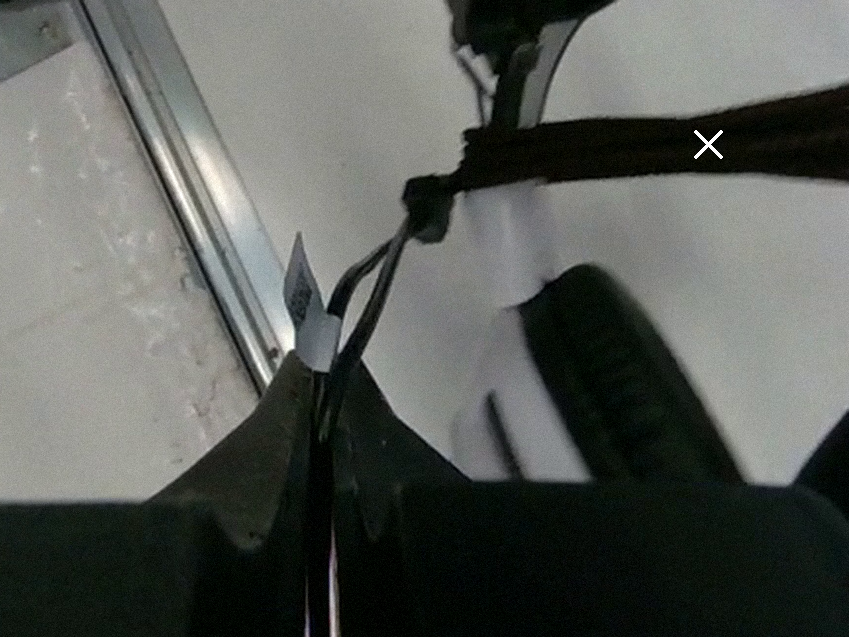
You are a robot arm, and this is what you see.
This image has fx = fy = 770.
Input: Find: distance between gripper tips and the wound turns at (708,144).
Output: It's 108 mm.
